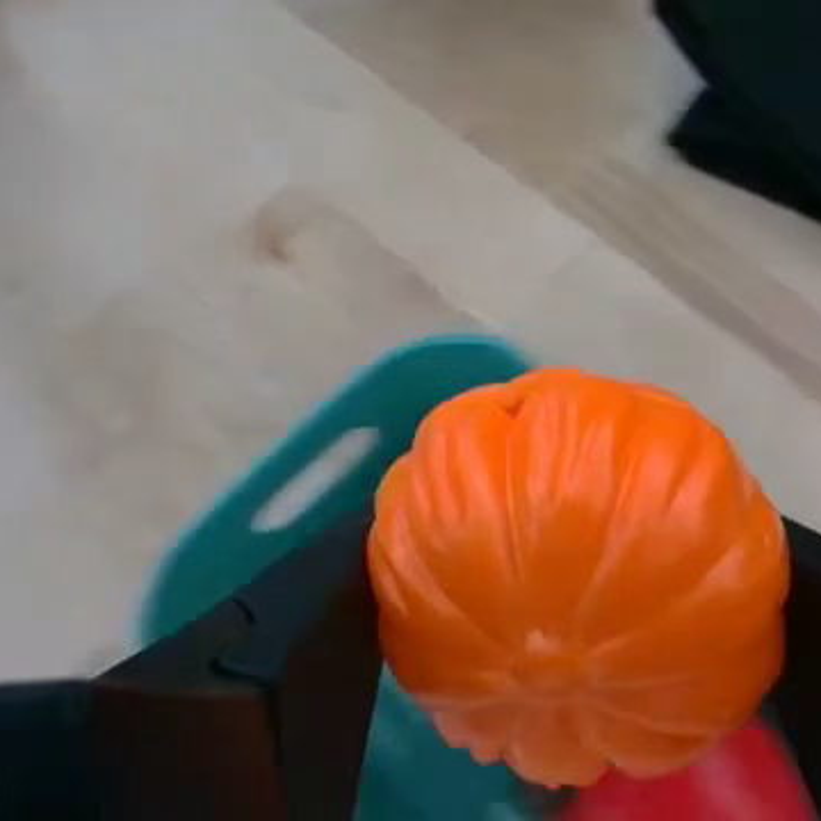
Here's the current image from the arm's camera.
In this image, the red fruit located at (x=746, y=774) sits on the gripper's right.
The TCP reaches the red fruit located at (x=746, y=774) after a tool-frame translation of 3.3 cm right, 5.3 cm down and 0.8 cm forward.
